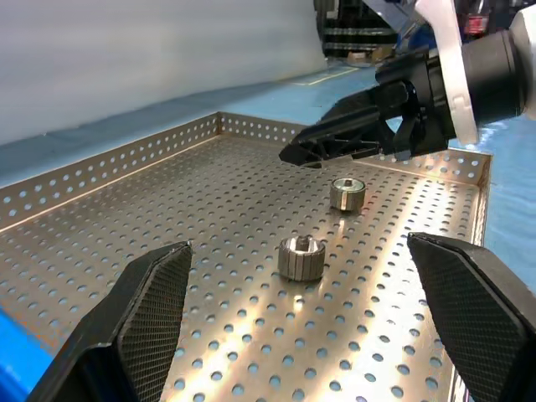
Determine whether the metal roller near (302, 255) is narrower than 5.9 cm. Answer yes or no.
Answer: Yes.
